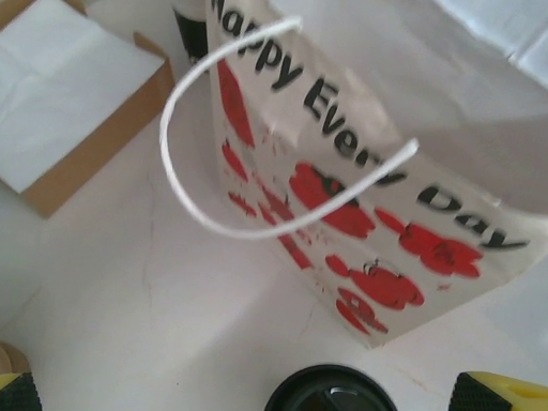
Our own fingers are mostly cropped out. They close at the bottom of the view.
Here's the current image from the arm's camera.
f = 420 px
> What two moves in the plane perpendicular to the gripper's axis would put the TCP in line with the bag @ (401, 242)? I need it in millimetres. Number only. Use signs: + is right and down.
81, 22
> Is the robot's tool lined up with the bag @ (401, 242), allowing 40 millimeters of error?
No.
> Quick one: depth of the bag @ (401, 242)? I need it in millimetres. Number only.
211
